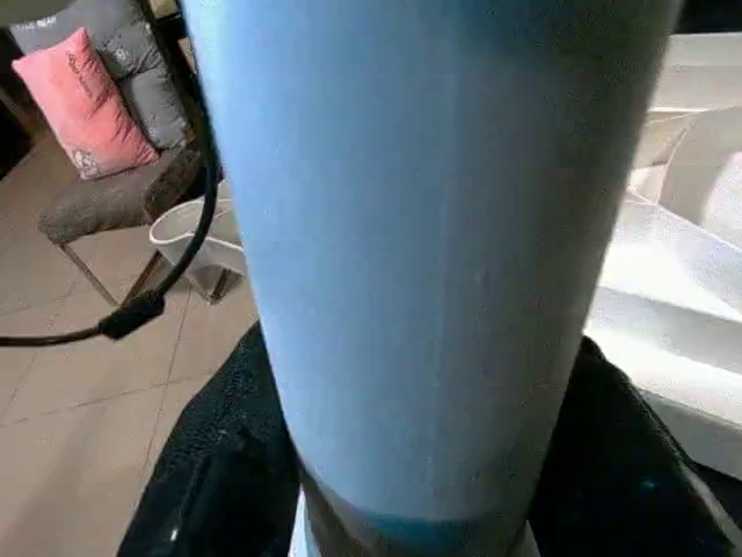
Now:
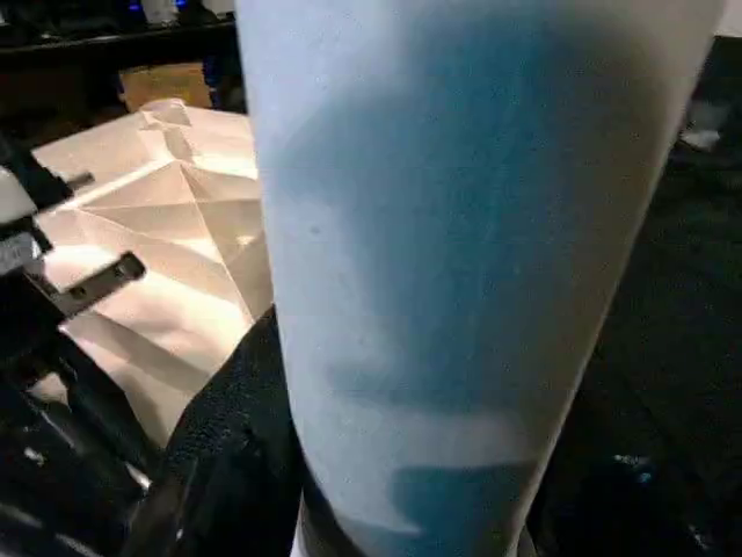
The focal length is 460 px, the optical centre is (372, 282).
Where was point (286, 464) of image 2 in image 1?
on the gripper
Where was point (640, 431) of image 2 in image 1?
on the gripper
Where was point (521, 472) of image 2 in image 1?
on the gripper
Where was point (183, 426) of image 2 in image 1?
on the gripper
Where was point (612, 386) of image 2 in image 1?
on the gripper
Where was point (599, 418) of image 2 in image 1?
on the gripper
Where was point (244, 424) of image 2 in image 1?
on the gripper
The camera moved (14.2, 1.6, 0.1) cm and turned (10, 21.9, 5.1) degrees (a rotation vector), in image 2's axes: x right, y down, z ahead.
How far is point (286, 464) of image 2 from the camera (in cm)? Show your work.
Same point in image 1: it moves with the camera, so can't triangulate
Depth: about 6.9 cm
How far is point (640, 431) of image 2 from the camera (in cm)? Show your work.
Same point in image 1: it moves with the camera, so can't triangulate
Depth: about 6.5 cm
